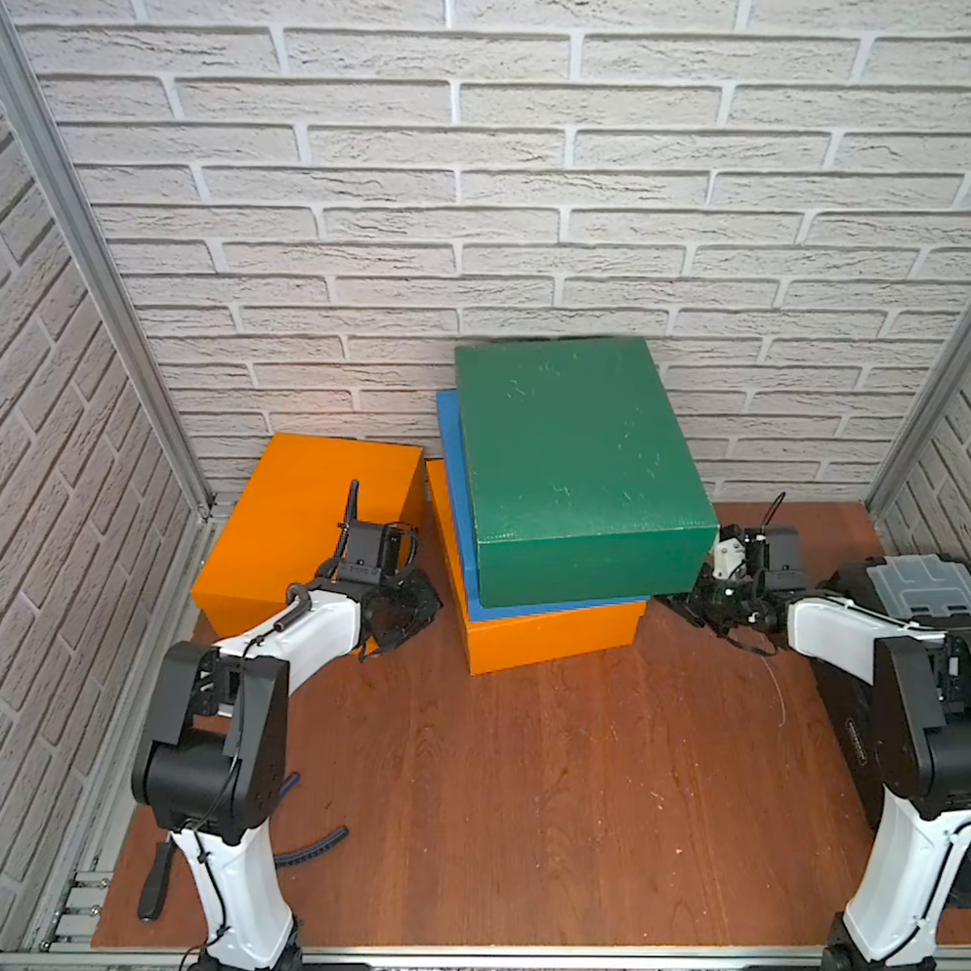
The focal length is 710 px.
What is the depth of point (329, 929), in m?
0.807
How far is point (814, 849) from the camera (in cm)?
86.5
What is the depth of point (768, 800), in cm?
90.5
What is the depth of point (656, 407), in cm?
84.8
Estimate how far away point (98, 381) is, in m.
0.959
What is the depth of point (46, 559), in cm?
84.8
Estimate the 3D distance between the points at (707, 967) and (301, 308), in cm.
98.5
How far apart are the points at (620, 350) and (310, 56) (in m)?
0.473
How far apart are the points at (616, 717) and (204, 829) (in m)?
0.584
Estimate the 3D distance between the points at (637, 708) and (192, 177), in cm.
88.4
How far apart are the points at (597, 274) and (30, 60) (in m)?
0.683
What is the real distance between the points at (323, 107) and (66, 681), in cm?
75.6
